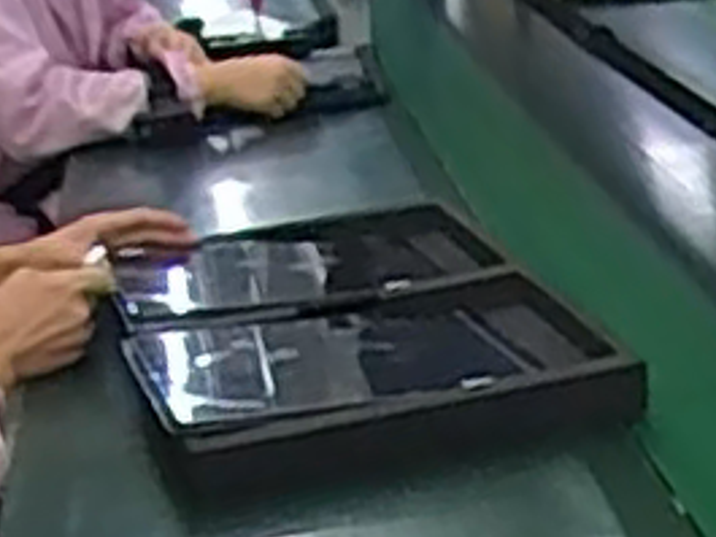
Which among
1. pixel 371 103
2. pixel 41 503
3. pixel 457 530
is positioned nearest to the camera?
pixel 457 530

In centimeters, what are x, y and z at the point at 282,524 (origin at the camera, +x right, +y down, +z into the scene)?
(-4.5, 15.2, 94.9)

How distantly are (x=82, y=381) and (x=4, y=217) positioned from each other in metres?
0.845

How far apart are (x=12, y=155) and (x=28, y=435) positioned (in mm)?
821

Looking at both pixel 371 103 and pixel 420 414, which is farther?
pixel 371 103

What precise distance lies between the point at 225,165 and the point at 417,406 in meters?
0.825

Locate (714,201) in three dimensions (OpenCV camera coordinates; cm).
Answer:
(45.3, -8.5, 204.9)

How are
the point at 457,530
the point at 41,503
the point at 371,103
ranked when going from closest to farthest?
the point at 457,530 → the point at 41,503 → the point at 371,103

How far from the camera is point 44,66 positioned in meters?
1.808

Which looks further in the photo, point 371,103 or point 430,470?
point 371,103

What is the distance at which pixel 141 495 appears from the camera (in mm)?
978

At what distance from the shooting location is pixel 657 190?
6.639 feet

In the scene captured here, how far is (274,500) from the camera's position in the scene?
96.7cm

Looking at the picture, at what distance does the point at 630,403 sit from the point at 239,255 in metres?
0.447

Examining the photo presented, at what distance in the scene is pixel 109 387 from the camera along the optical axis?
1.140 m

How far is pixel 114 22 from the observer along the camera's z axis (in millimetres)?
2191

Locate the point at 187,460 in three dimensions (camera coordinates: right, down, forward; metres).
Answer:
(-0.104, 0.117, 0.978)

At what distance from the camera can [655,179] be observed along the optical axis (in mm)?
1992

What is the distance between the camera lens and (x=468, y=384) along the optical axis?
39.93 inches

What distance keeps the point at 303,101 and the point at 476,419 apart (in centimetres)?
91.2

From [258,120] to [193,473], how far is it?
36.65 inches

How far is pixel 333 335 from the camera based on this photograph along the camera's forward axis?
114.9cm
